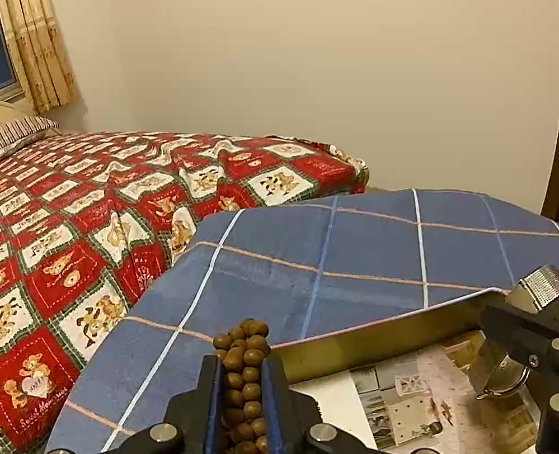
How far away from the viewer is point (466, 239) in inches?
12.65

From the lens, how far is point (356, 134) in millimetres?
1461

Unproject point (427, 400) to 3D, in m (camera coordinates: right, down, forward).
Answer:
(0.097, 0.105, 0.184)

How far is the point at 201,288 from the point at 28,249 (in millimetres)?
301

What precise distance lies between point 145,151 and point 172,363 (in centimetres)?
61.2

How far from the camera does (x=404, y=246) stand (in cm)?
32.0

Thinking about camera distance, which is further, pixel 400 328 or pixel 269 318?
pixel 269 318

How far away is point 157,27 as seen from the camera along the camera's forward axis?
1.75 metres

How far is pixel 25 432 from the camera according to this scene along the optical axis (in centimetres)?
19.0

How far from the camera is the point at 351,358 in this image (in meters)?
0.20

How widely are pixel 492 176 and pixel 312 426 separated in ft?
4.61

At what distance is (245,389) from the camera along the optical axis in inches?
4.14

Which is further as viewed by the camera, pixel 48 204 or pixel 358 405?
pixel 48 204

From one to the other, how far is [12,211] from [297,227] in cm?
64.8

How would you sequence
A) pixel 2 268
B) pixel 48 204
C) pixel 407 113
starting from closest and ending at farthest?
pixel 2 268 < pixel 48 204 < pixel 407 113

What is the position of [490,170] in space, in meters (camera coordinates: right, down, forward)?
(0.831, -0.249, 1.160)

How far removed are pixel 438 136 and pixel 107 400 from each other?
1.38m

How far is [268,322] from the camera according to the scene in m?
0.26

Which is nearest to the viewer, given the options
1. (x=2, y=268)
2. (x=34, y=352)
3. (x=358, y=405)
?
(x=358, y=405)

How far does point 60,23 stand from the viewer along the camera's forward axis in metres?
1.62

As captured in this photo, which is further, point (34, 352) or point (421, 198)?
point (421, 198)

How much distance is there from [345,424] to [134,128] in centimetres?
255.5

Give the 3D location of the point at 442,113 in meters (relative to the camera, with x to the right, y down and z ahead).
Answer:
(0.636, -0.453, 1.180)
